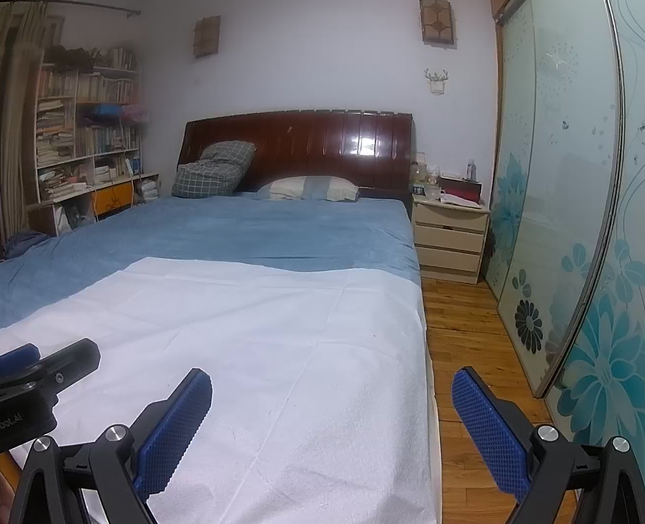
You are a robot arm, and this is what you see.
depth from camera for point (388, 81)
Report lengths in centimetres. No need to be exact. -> Estimated at 203 centimetres.
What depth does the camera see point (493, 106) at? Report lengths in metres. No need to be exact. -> Close to 1.87 metres.
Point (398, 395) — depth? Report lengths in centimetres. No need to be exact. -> About 34 centimetres from the camera.
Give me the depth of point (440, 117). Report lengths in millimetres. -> Close to 2017 millimetres.
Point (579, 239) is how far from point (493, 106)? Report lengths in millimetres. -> The distance is about 1588 millimetres.
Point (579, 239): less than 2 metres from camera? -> yep
